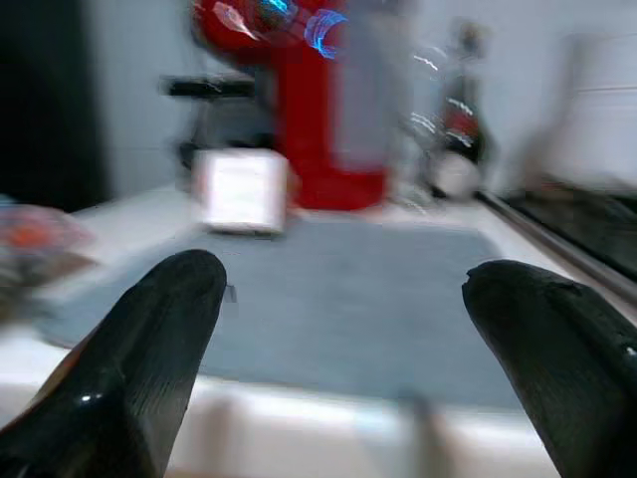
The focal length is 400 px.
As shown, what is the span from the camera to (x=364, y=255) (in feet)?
1.082

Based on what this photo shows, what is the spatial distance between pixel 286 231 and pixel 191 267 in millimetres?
288

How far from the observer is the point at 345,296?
0.816 ft

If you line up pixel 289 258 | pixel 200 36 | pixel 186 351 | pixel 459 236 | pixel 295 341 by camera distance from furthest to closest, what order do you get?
1. pixel 200 36
2. pixel 459 236
3. pixel 289 258
4. pixel 295 341
5. pixel 186 351

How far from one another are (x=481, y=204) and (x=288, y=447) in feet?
1.662

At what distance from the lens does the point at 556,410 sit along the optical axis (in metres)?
0.072

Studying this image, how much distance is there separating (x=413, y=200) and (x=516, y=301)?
1.657 feet

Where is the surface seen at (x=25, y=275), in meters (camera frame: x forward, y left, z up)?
(0.240, 0.176, -0.024)

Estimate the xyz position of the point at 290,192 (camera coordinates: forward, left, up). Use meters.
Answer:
(0.411, 0.029, 0.044)

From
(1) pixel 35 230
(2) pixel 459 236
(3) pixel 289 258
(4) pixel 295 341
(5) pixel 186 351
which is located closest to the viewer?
(5) pixel 186 351

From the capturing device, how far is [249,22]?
447 millimetres

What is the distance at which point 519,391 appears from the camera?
0.085 meters

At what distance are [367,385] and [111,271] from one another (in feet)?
0.597

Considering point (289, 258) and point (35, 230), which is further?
point (289, 258)

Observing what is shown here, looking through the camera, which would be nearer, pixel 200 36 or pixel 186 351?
pixel 186 351

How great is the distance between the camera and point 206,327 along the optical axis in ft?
0.309

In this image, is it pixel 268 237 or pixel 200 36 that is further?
pixel 200 36

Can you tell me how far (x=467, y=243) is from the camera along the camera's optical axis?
14.99 inches

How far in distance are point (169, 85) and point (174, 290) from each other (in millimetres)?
632

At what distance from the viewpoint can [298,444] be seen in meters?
0.167

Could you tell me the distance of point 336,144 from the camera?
1.557 ft

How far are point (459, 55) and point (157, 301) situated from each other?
604 millimetres

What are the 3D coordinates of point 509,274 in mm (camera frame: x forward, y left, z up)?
(87, -41, -8)
